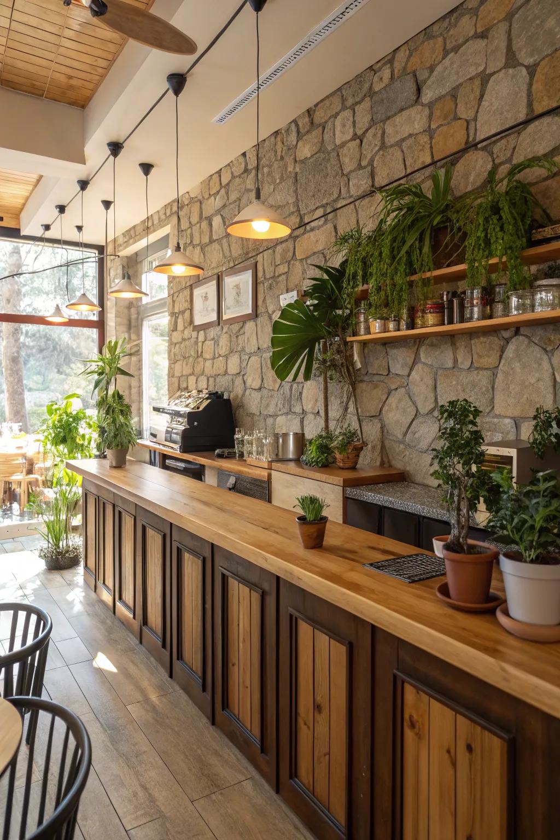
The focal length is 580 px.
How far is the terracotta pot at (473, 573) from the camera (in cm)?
140.0
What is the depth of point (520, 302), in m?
2.486
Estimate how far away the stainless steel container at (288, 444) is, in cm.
408.2
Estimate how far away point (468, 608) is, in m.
1.402
